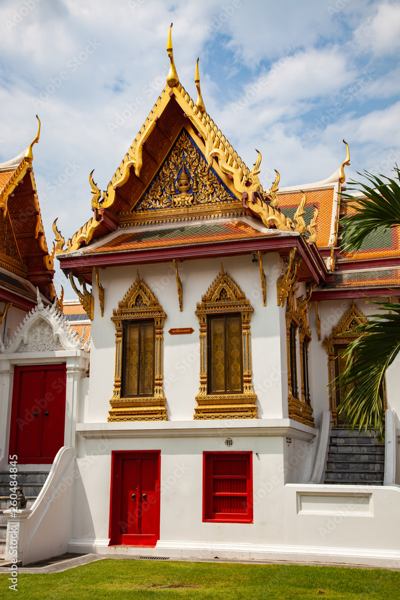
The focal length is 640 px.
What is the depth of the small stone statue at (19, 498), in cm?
996.9
